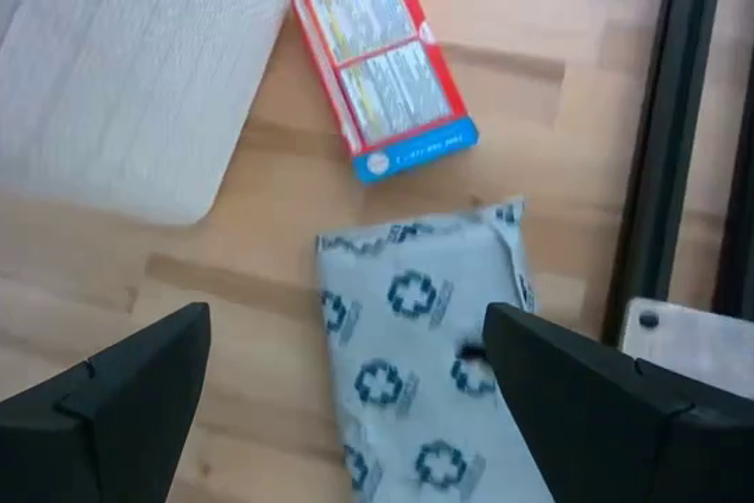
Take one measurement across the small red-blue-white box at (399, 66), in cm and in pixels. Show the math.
True span ≈ 7.4 cm
Edge pixels: (326, 95), (441, 50)
Span in pixels = √((441 - 326)² + (95 - 50)²) = 123 px
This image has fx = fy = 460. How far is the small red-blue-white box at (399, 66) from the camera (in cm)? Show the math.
Distance from the camera = focal length × true span / span in pixels = 460 × 7.4 / 123 = 27.7 cm
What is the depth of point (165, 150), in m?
0.306
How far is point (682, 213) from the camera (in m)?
0.262
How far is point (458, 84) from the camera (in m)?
0.290
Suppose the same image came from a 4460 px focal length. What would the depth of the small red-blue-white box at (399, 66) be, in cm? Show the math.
Distance from the camera = focal length × true span / span in pixels = 4460 × 7.4 / 123 = 268.3 cm
